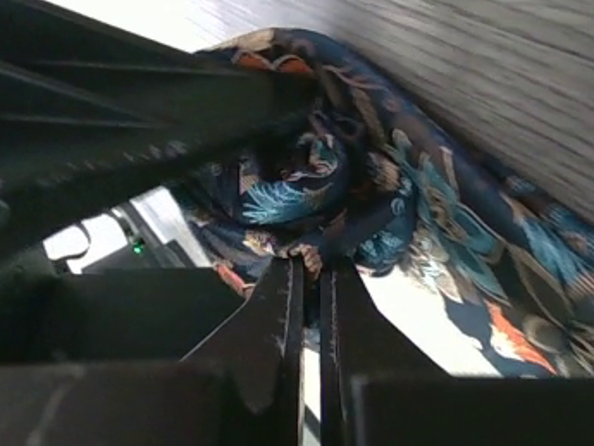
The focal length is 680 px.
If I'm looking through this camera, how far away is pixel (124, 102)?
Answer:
14.3cm
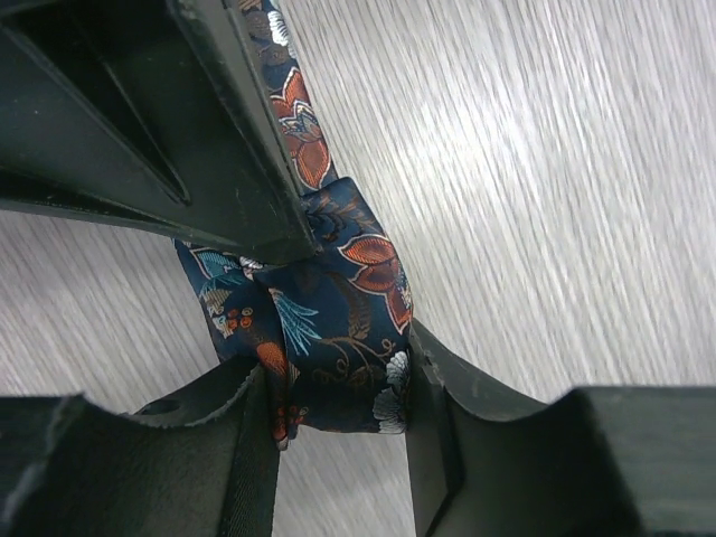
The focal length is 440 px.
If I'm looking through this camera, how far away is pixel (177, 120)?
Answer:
8.1cm
